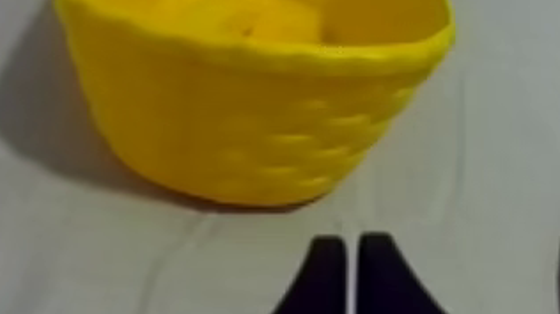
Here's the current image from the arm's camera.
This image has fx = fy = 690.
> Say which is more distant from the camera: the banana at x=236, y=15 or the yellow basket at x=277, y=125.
banana
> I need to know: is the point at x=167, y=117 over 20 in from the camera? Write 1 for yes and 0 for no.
0
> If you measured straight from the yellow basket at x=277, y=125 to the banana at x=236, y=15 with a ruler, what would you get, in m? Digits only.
0.192
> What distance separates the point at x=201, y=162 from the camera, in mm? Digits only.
343
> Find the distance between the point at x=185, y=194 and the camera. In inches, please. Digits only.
15.0
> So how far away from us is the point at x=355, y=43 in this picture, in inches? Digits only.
18.6
